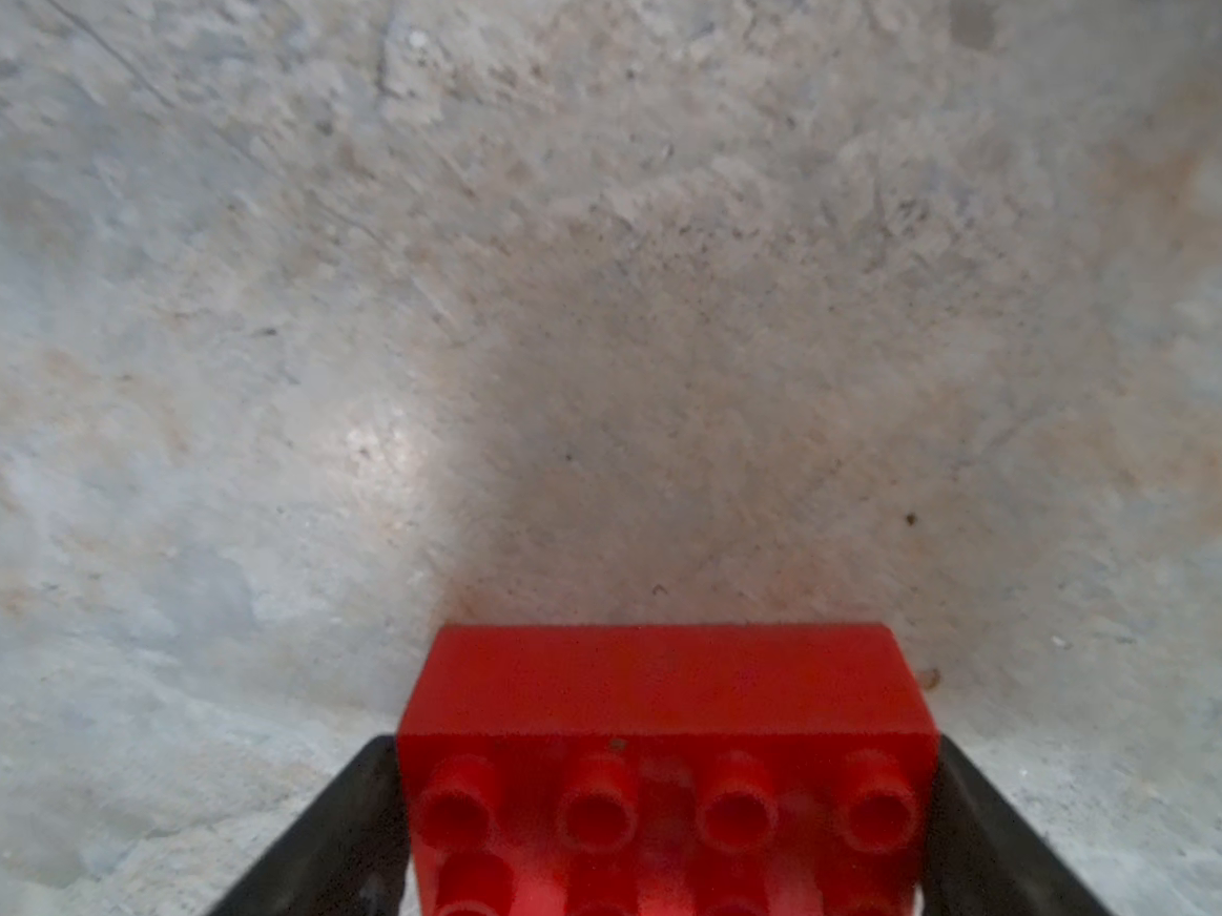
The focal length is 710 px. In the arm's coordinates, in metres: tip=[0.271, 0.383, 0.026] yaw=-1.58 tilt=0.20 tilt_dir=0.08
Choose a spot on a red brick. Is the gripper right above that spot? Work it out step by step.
Red brick: at (659, 785)
Going straight down, the gripper lands at: (655, 763)
Gap right in the picture ~ 0.000 m
Gap up in the picture ~ 0.007 m (measured in the arm's xy plane; from this camera angle, the point appears below the landing spot)
Picture right, in the arm's axes = (cos(yaw), sin(yaw)) = (cos(-1.58), sin(-1.58)) = (-0.009, -1.000)
Picture up, in the arm's axes = (-sin(yaw), cos(yaw)) = (1.000, -0.009)
Move = gap right * picture right + gap up * picture up = 0.000 * (-0.009, -1.000) + 0.007 * (1.000, -0.009) = (0.007, 0.000) m
Goal = tip + move = (0.271, 0.383) + (0.007, 0.000) = (0.278, 0.383) m
Length of the move = sqrt(0.007**2 + 0.000**2) = 0.007 m
Lined up (within 0.02 m)? 0.007 < 0.02, so yes
